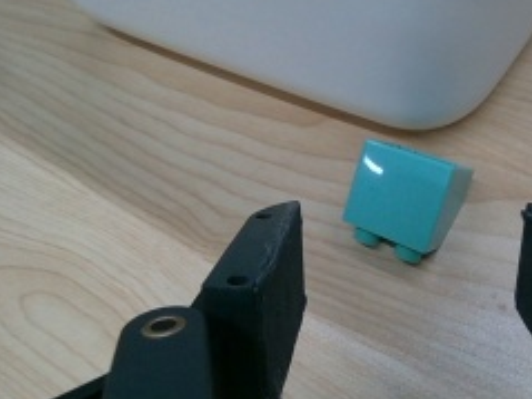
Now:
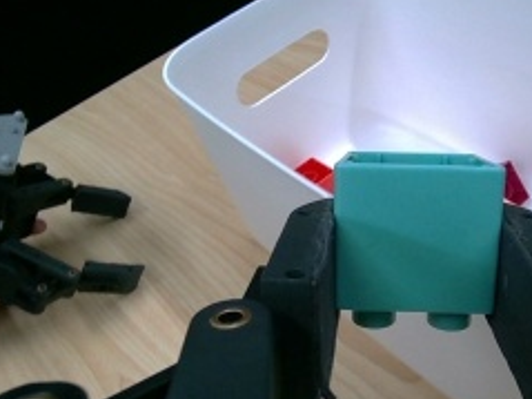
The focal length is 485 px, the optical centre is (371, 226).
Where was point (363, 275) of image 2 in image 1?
moved
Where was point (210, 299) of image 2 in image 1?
[31, 97]
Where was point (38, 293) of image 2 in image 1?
out of view
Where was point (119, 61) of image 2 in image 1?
out of view
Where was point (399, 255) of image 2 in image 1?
moved
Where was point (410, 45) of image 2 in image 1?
out of view
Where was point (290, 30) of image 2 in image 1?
out of view
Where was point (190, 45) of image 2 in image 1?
out of view
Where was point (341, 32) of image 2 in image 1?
out of view
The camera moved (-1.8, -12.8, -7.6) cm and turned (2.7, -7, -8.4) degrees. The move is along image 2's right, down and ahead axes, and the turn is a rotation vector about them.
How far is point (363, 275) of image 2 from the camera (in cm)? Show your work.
Same point in image 1: it moved, so can't triangulate
Depth ≈ 10.2 cm
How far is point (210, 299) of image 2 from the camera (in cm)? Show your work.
Same point in image 1: (31, 97)
Lens distortion: small
Corrected for the turn = (31, 97) rotated by (-2.7, 7, 8.4) degrees = (135, 89)
Parallax in y = 89 − 299 = -210 px
Pixels from centre = 89 − 226 = -137 px
Depth = (focal length × move down − pixels from centre × move ahead) / parallax = (485 × (-12.8) − (-137) × (-7.6)) / (-210) = (-6208 − 1041.2) / (-210) = -7249.2 / (-210) = 34.5 cm
